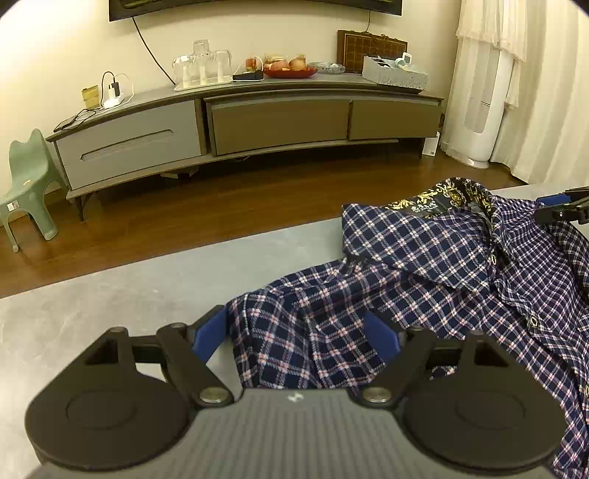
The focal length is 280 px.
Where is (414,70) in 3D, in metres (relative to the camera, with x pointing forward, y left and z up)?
(0.974, -0.542, 0.809)

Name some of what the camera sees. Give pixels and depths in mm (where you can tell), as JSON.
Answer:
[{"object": "long low sideboard", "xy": [257, 114], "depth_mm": 938}, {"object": "cream wall", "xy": [48, 48]}, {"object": "fruit bowl", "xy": [289, 73], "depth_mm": 950}]

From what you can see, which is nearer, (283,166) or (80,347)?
(80,347)

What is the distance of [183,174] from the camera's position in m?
1.205

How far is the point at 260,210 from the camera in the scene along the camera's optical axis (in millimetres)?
1031

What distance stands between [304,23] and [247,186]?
2.853 feet

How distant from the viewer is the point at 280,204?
1.064 m

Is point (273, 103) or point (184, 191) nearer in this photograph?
point (273, 103)

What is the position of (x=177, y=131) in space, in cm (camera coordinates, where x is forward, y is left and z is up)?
(89.7, 44.4, 43.8)

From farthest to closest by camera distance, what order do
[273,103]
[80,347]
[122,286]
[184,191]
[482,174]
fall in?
[482,174], [184,191], [273,103], [122,286], [80,347]

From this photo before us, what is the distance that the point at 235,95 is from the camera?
0.879 meters

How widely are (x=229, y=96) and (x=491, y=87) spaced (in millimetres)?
1416

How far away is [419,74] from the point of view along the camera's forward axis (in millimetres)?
974

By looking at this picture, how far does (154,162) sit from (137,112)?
0.223 meters

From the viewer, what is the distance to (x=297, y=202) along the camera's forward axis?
107.6cm

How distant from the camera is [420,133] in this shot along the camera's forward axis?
1.204m

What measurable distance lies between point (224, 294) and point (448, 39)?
1.987 m

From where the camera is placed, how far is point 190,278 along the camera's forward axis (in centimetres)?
18.4
